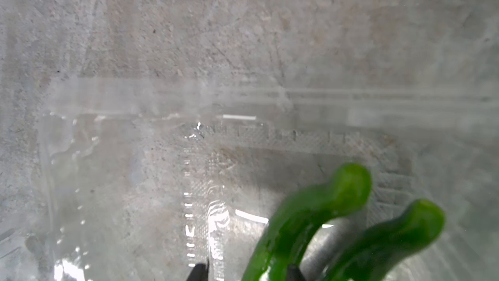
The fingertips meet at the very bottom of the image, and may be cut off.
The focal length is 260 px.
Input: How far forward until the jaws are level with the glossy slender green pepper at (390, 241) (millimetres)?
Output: about 10 mm
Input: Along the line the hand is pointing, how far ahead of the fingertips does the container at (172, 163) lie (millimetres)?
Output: about 54 mm
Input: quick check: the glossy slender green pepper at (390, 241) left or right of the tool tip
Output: right
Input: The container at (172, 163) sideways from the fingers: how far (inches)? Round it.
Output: 2 in left
